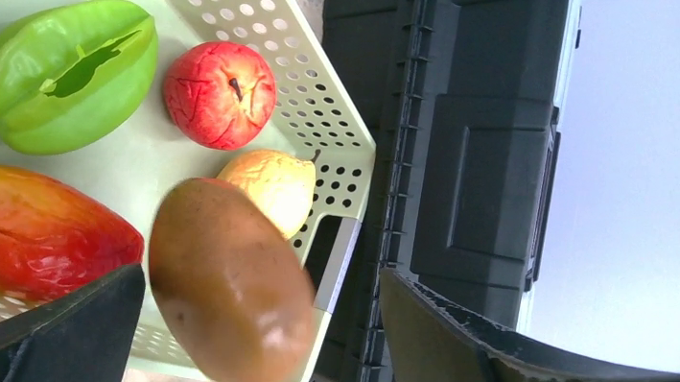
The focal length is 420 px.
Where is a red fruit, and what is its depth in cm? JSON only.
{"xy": [220, 81], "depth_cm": 23.0}
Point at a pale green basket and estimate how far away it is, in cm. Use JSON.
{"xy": [237, 7], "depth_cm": 24.7}
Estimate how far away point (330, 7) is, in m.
0.40
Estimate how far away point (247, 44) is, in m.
0.28
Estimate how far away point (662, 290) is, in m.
0.52
